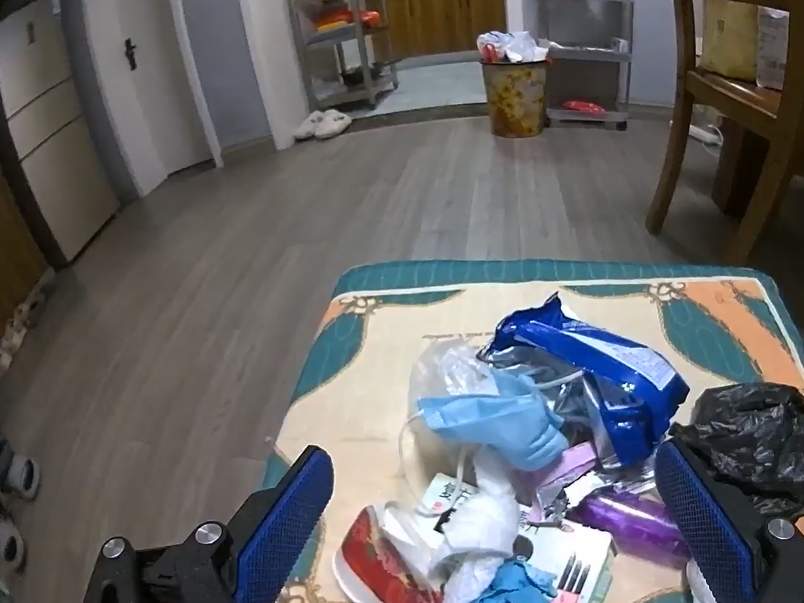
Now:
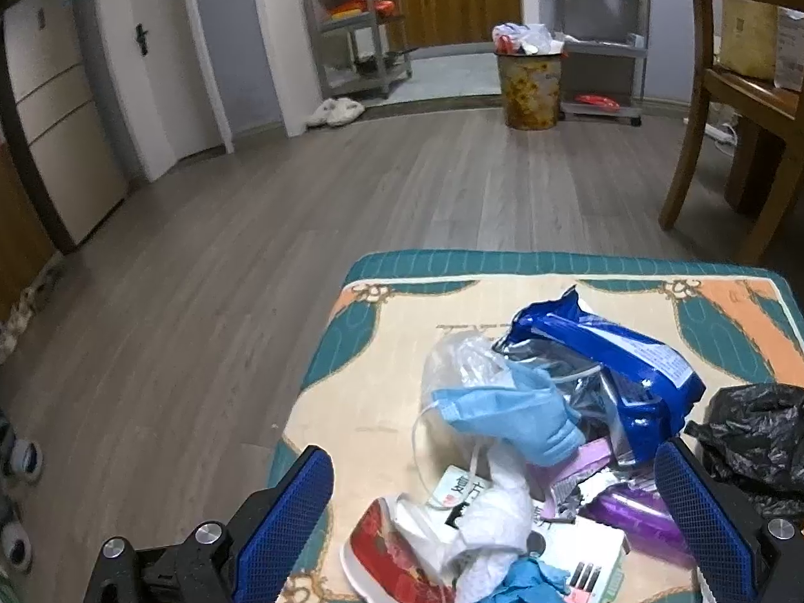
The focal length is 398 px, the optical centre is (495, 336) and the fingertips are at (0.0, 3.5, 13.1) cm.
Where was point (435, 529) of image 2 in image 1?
[423, 535]
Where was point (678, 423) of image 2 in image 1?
[662, 425]
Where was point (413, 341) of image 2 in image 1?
[399, 352]
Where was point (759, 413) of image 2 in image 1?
[745, 412]
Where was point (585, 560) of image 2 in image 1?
[573, 562]
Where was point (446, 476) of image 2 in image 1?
[434, 483]
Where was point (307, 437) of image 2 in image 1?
[301, 444]
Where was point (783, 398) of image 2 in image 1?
[769, 396]
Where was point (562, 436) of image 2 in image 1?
[545, 441]
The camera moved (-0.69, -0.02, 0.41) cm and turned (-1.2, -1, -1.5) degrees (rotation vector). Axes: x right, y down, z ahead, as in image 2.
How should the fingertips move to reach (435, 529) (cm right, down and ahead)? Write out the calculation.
In image 1: (423, 535)
Lens distortion: too large to triangulate
Estimated depth ≈ 23.0 cm
Right of the camera ≈ -3.8 cm
Down from the camera ≈ 12.3 cm
From the fingertips = (right, down, depth) - fingertips = (-3.8, 12.3, 23.0) - (0.0, 3.5, 13.1) = (-3.8, 8.8, 9.9) cm
Is that point where the fingertips would close? no
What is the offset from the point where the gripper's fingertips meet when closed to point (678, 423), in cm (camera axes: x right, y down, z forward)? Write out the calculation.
In image 1: (662, 425)
Lens distortion: too large to triangulate
Estimated depth ≈ 23.2 cm
Right of the camera ≈ 11.8 cm
Down from the camera ≈ 5.6 cm
From the fingertips = (right, down, depth) - fingertips = (11.8, 5.6, 23.2) - (0.0, 3.5, 13.1) = (11.8, 2.1, 10.1) cm
Is that point where the fingertips would close? no
